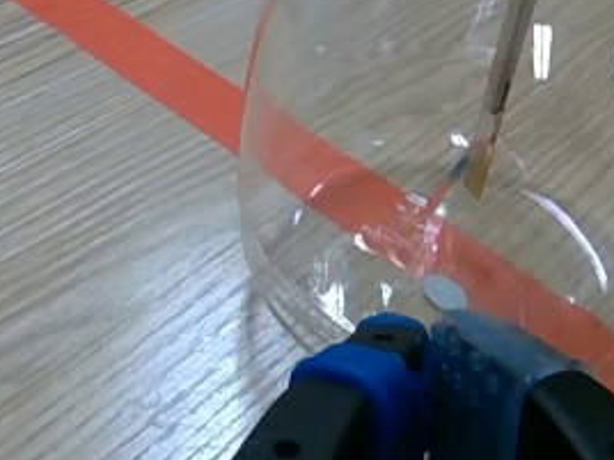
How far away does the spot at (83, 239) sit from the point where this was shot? 20.8 centimetres
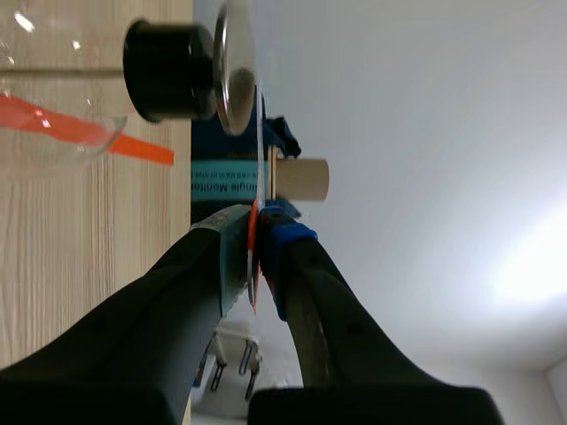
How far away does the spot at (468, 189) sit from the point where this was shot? 122.4 centimetres
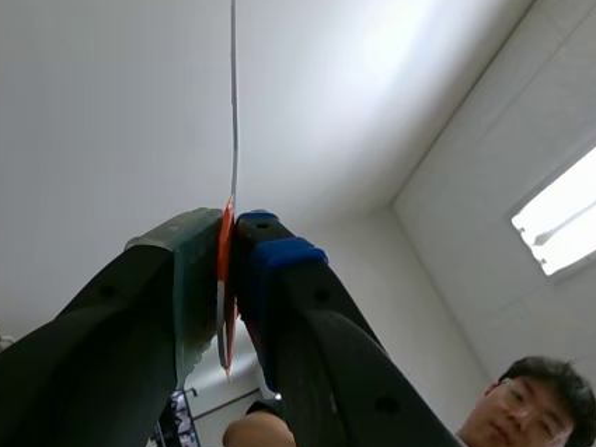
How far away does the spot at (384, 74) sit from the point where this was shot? 177.5 centimetres
